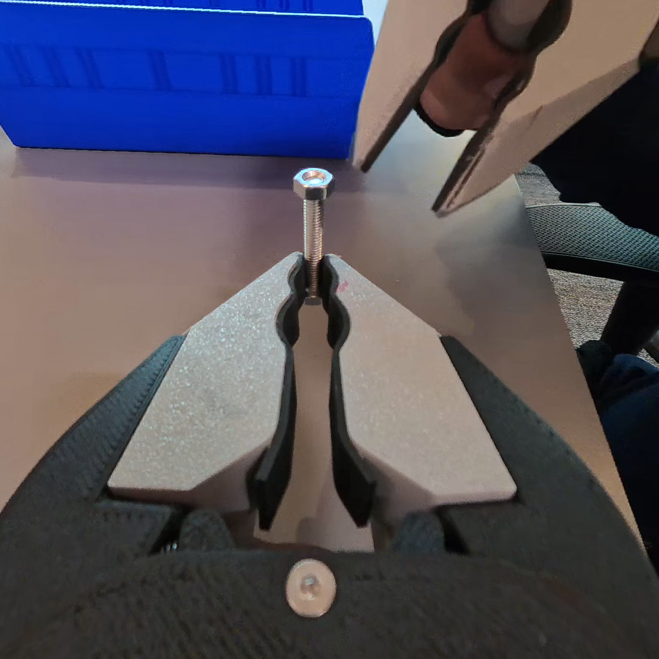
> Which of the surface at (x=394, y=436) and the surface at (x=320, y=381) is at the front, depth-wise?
The surface at (x=394, y=436) is closest.
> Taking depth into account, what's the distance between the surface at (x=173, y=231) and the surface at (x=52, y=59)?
About 13.8 centimetres.
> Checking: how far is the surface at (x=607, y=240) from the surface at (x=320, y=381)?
Estimated: 32.8 centimetres.
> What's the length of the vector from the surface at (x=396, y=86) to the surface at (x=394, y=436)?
I get 8.2 centimetres.
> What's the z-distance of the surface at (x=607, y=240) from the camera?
Roughly 38.2 centimetres.
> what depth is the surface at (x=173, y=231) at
26.4 centimetres, roughly.
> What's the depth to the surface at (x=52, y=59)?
The camera is 25.4 centimetres from the surface at (x=52, y=59).
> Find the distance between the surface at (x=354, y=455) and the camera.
Close to 7.2 centimetres.
